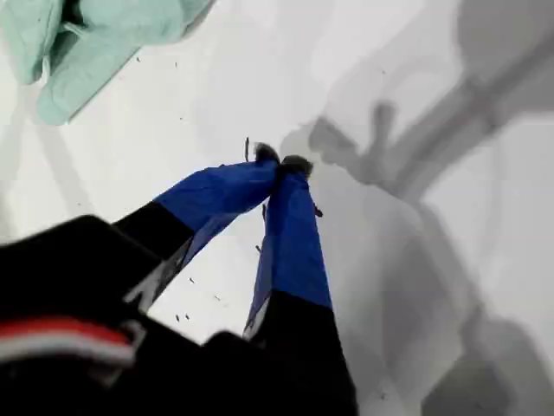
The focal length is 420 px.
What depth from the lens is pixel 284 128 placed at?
0.633 ft

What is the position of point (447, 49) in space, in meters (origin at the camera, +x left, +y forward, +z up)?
(-0.058, 0.145, 0.054)

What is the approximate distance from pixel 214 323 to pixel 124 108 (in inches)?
5.65

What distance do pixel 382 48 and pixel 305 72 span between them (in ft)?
0.115

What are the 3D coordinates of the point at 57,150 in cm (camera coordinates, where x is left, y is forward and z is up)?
(16.7, 33.0, 4.5)

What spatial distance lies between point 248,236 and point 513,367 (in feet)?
0.413

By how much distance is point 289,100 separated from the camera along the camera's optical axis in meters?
0.189

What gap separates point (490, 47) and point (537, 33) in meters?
0.013

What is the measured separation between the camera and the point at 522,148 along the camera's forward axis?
0.447 ft

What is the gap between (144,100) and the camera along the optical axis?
253 mm

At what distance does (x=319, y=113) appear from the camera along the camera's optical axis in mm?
180

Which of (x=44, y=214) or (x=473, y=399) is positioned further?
(x=44, y=214)

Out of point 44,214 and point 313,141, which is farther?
point 44,214

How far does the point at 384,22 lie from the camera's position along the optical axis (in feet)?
0.514

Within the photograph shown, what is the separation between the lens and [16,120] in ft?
1.211

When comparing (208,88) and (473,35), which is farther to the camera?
(208,88)

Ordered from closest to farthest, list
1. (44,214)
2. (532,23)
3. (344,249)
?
(532,23) < (344,249) < (44,214)

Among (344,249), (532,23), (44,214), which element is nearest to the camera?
(532,23)

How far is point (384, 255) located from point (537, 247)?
5.3 cm

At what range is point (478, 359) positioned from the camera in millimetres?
156

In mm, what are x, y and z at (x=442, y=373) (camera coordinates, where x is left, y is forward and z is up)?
(-65, 165, -64)

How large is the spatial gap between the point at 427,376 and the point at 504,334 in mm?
36

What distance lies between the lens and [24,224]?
0.396 metres
